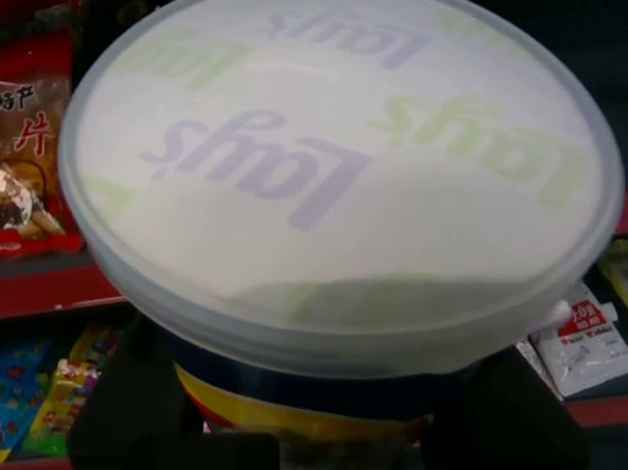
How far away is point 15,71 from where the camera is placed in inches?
19.40

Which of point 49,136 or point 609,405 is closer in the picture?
point 49,136

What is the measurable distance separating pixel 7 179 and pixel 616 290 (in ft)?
3.118

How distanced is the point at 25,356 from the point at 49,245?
568mm

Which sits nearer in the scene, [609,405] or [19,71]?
[19,71]

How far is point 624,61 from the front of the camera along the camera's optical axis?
0.550m

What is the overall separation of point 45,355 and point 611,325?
3.374 feet

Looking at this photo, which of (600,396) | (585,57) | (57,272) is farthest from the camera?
(600,396)

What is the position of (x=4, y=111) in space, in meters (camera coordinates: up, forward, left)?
(0.141, 0.473, 0.353)

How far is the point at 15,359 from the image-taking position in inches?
33.16

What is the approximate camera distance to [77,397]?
0.752 meters

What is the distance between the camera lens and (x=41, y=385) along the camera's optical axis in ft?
2.643

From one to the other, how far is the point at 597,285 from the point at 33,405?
3.467ft

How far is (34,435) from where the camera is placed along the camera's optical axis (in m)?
0.716

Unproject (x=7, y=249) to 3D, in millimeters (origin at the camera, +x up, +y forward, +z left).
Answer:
(-16, 444, 329)

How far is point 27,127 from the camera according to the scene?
1.518 feet

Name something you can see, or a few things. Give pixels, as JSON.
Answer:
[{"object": "white-lidded can", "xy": [342, 195]}]

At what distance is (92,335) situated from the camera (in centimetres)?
86.1
